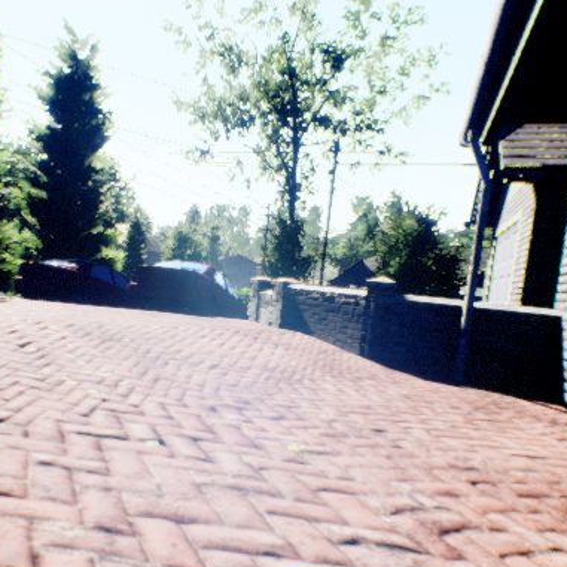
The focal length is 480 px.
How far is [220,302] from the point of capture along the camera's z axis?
38.9ft

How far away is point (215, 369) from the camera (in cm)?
485

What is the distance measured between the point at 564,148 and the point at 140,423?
30.5ft

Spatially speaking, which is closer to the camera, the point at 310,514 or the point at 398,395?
the point at 310,514

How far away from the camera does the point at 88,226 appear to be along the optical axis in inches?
824

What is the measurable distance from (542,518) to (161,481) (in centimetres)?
198

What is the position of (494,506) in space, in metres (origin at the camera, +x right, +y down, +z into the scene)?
(1.11, 1.20, 2.61)

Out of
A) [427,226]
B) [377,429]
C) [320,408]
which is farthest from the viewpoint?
[427,226]

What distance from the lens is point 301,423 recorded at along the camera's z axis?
11.7 feet

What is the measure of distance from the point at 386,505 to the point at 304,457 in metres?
0.61

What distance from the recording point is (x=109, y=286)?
1373 cm

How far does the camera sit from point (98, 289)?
1327 centimetres

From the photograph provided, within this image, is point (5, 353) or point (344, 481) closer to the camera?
point (344, 481)

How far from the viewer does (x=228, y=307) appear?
12.5 m

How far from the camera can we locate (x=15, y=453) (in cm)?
227

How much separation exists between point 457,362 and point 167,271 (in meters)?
6.57

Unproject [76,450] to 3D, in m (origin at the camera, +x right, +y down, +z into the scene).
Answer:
(-1.14, 0.92, 2.43)

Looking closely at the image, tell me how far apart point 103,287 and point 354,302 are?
28.9 ft

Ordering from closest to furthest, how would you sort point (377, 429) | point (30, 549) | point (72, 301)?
point (30, 549)
point (377, 429)
point (72, 301)

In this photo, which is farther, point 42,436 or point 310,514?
point 42,436

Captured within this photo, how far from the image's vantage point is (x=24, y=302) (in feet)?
27.9

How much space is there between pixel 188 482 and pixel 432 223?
19567mm

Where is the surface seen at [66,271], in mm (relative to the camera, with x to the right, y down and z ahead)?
(-5826, -298, 12165)
